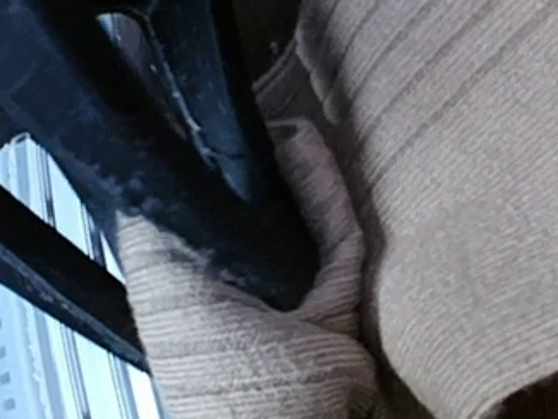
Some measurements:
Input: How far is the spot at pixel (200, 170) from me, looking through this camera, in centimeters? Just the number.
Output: 7.3
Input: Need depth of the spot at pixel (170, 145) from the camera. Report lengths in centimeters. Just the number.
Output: 7.0
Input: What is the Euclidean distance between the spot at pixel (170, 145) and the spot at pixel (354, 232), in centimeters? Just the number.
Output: 3.1
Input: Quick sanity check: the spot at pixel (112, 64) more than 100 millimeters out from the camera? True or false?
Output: False.
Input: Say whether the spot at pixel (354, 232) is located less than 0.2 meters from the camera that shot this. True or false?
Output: True.
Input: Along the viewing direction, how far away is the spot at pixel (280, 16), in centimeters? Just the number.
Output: 11.0
